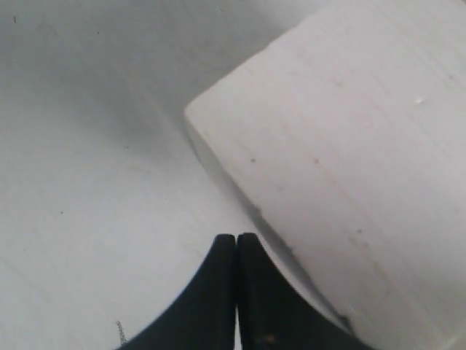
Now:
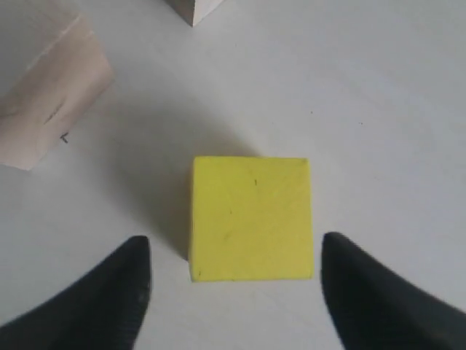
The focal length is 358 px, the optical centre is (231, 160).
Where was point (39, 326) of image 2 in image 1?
on the gripper
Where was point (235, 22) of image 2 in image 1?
out of view
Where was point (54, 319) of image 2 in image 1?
on the gripper
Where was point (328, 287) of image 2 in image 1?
on the gripper
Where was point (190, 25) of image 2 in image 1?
out of view
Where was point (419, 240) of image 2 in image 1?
out of view
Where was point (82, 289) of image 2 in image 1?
on the gripper
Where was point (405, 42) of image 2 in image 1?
out of view
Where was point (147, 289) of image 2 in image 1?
on the gripper
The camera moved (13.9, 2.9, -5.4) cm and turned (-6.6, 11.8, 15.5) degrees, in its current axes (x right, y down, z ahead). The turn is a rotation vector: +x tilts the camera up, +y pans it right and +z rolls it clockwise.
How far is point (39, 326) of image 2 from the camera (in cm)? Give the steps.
Same point in image 1: it moves with the camera, so can't triangulate
Estimated depth ≈ 6.8 cm
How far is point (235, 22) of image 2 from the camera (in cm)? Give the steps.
Same point in image 1: out of view, so can't triangulate
Estimated depth ≈ 25.3 cm
